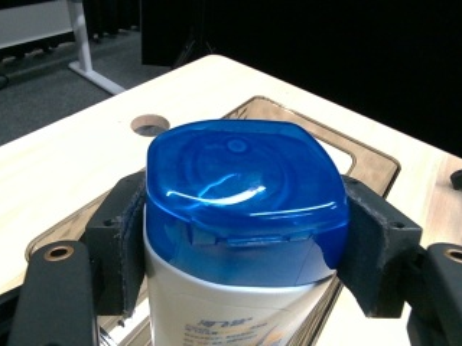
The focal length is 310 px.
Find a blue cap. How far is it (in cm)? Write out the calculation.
Location: (246, 206)
Edge pixels: (147, 203), (345, 203)
Apparent size = 345 - 147 = 198 px
Physical size ~ 4.7 cm
Distance from the camera = focal length * physical size / apparent size = 310 * 4.7 / 198 = 7.4 cm
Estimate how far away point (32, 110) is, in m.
1.442
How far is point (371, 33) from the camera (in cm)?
88.8
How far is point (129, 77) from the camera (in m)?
1.749
